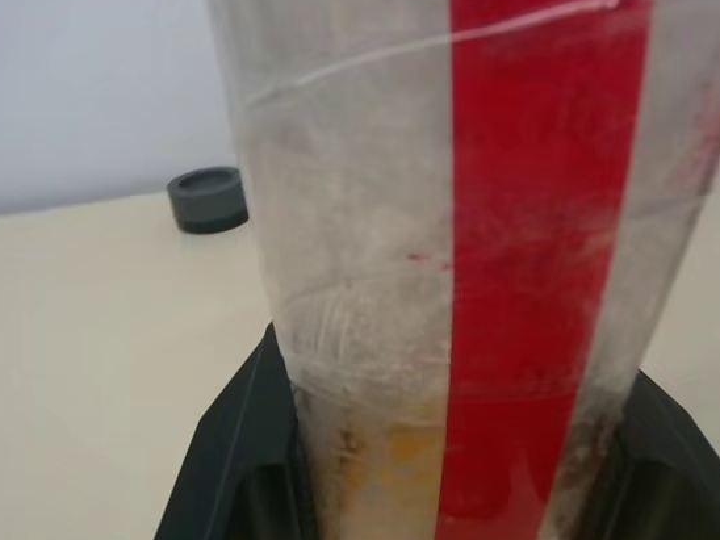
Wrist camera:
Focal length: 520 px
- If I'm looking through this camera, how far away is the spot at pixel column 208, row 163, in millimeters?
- 479 millimeters
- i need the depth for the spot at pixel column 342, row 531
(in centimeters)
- 6.8 centimeters
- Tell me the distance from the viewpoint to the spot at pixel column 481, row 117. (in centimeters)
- 6.3 centimeters
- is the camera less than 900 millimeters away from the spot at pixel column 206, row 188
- yes
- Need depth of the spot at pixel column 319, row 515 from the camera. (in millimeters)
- 68 millimeters
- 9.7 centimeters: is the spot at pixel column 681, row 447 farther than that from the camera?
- no
